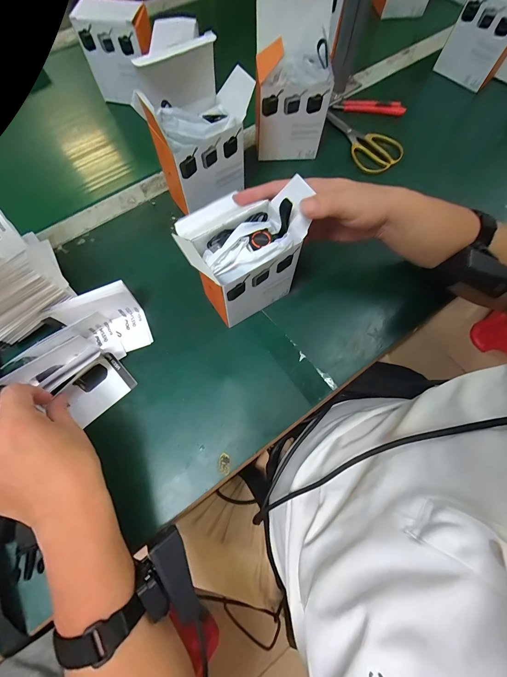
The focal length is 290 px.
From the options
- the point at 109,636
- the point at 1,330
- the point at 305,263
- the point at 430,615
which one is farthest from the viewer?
the point at 305,263

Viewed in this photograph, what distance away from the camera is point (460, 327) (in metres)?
1.03

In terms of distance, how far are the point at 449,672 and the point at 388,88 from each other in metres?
0.82

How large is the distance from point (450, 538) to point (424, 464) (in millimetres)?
59

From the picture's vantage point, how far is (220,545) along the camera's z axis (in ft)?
1.36

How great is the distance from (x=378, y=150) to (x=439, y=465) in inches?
19.58

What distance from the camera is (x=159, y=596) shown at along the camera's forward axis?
0.795 feet

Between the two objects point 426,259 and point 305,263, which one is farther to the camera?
point 305,263

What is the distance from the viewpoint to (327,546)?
24.9 cm

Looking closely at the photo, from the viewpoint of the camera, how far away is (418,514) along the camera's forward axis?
19.9 centimetres

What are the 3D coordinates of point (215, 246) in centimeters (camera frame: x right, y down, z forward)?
(-4.0, -9.5, 29.7)

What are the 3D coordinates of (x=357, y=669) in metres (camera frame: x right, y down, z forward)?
(0.061, 0.194, 0.169)

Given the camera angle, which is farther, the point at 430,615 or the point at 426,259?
the point at 426,259

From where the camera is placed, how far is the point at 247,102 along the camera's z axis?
34.4cm

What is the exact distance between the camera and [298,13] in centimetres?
34.6

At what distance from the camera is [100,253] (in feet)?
1.37

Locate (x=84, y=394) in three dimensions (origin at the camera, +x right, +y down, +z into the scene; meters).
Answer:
(-0.200, 0.066, 0.342)

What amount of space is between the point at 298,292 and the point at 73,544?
0.35 metres

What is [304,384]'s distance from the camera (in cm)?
35.4

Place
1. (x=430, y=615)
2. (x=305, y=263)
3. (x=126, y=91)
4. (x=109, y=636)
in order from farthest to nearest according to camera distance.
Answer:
(x=126, y=91) > (x=305, y=263) > (x=109, y=636) > (x=430, y=615)

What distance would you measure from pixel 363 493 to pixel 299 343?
17.9 cm

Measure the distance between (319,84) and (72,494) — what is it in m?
0.54

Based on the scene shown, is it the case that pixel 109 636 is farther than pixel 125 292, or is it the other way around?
pixel 125 292
